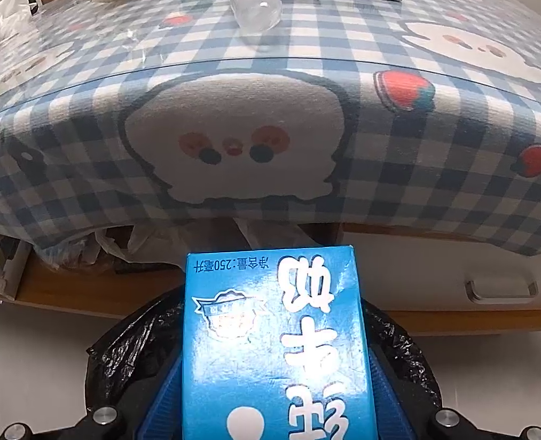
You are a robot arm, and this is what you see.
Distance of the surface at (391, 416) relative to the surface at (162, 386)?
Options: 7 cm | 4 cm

7 cm

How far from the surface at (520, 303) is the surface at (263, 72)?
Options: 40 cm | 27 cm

40 cm

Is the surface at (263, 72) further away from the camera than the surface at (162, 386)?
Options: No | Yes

Yes

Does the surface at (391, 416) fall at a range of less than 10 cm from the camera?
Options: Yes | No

Yes

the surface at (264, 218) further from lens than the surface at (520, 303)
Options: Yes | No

No

